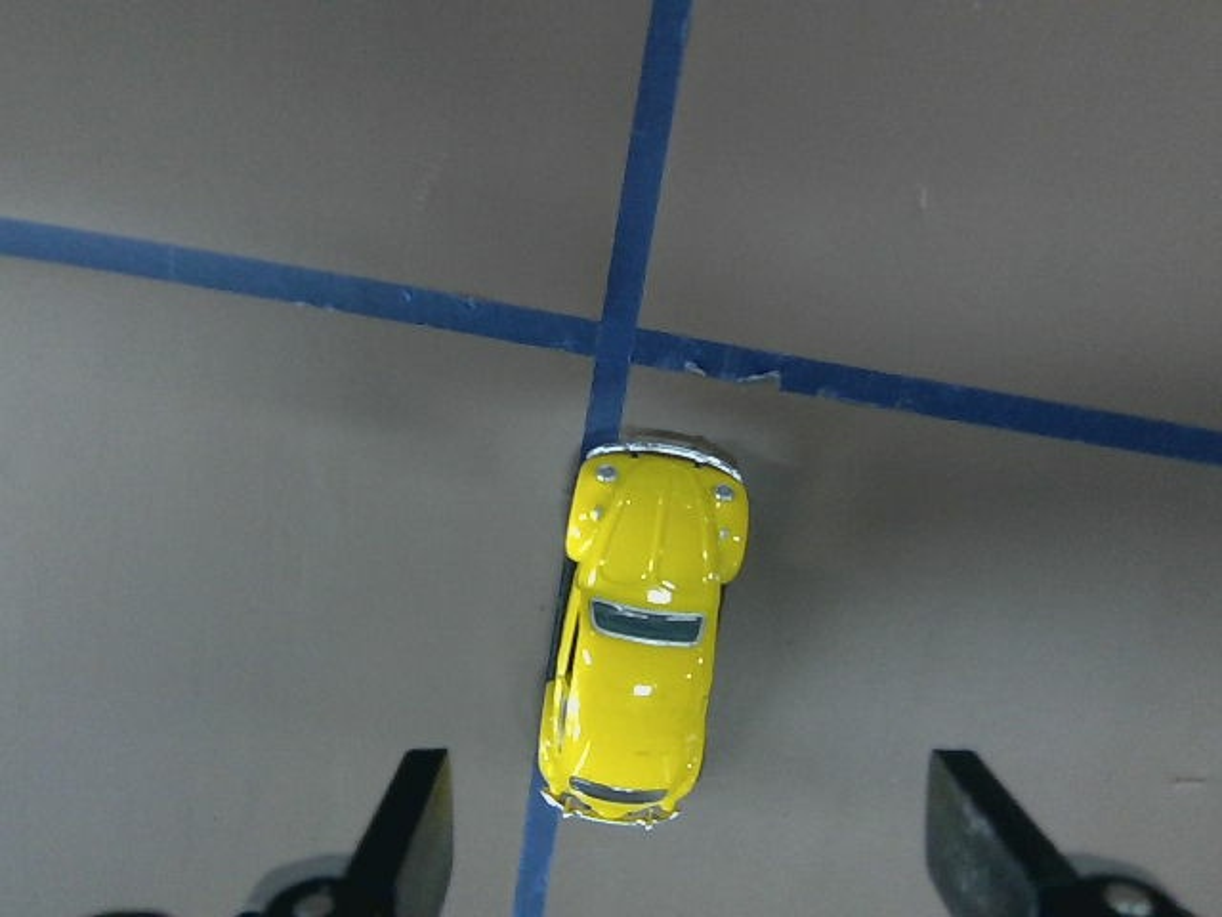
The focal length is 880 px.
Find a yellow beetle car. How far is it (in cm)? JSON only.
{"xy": [655, 543], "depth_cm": 22.1}
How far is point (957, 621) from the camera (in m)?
0.258
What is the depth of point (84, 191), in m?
0.231
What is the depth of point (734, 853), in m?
0.277
